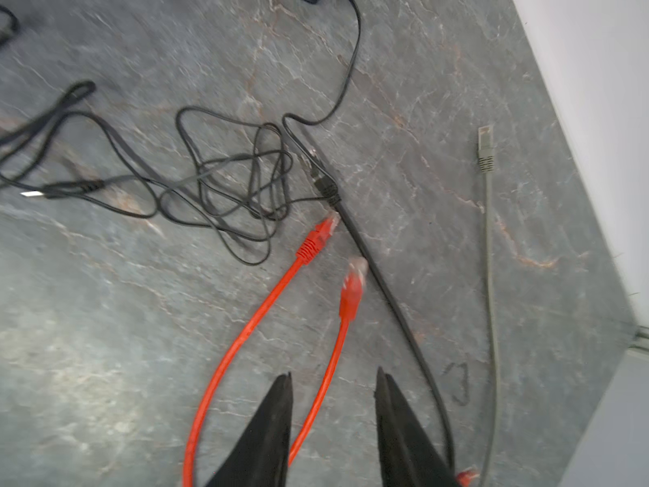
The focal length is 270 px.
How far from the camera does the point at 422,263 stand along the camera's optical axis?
251 mm

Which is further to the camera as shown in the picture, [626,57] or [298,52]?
[626,57]

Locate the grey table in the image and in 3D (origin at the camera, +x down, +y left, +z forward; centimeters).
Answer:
(65, 337), at (4.9, 14.6, 16.1)

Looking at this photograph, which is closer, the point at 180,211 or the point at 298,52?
the point at 180,211

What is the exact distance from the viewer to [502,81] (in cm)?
28.0

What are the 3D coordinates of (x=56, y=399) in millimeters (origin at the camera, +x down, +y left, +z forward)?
(82, 150, 161)

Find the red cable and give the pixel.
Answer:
[319, 405]

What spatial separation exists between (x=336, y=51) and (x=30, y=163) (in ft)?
0.675

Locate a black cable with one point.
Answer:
(381, 286)

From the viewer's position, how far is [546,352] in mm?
326

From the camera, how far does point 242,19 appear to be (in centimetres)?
18.6

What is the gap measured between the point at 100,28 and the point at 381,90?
192 millimetres

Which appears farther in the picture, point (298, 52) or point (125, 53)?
point (298, 52)

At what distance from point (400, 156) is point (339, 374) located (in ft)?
0.590

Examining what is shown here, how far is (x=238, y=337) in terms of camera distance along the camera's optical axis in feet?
0.622

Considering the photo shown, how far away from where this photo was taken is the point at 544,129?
1.015 feet

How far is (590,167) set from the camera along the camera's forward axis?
0.339 metres

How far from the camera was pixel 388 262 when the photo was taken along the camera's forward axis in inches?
9.33

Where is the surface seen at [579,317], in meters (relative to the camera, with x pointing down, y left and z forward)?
(0.090, -0.333, 0.349)

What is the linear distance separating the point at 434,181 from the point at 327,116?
0.116 m
